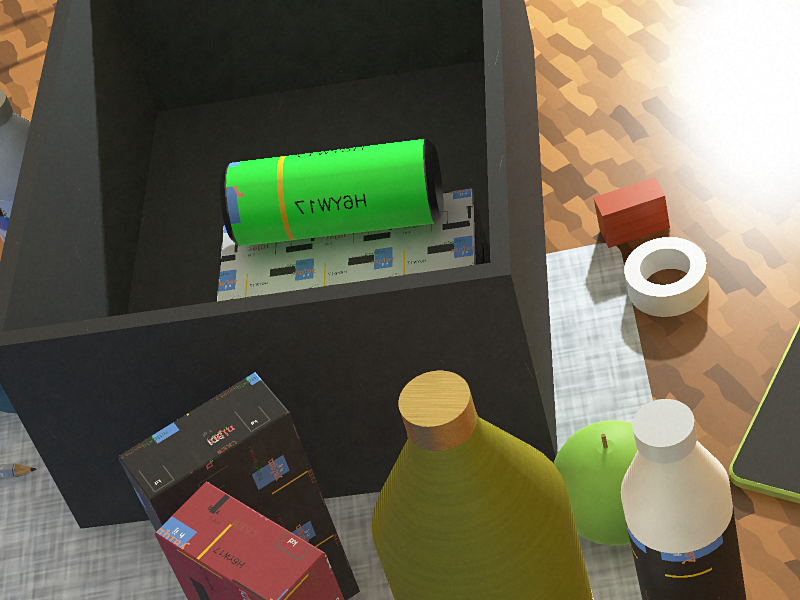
> Let me know how far beyond the bottle @ [679, 511] the can @ [332, 192] sits along the viewing direction. A rough figure will do.
24 centimetres
> Let me know how far beyond point [499, 465] the block @ [631, 212] sits along the viewing direction. A rough figure will do.
44 centimetres
> Let me know how far beyond point [527, 266] point [678, 104] sits along the viewing direction. A rough figure will do.
22 centimetres
> Let me know how far beyond point [722, 505] point [559, 240] sits along the viewing direction. A rough figure will do.
33 centimetres
> Need depth of point [49, 413] from the camera. A rough figure will do.
111 centimetres
> What's the range from the camera to point [272, 58]? A rough figure will do.
142 centimetres
> how far is it the can @ [332, 192] to the block @ [631, 212]
A rough figure will do.
20 centimetres
